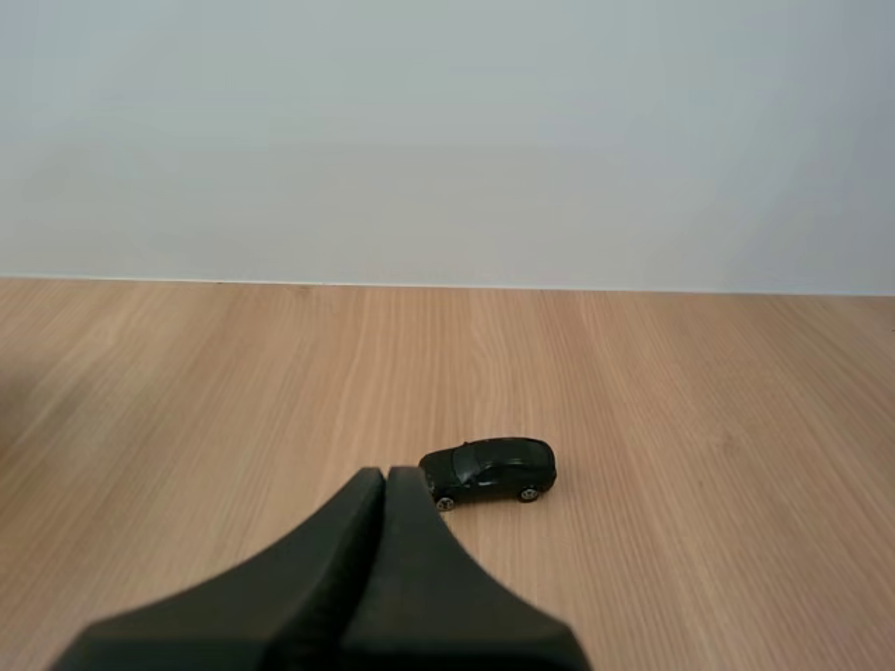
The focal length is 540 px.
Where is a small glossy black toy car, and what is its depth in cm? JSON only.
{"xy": [495, 467], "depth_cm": 25.6}
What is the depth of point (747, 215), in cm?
39.5
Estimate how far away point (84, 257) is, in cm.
41.8
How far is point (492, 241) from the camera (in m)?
0.407
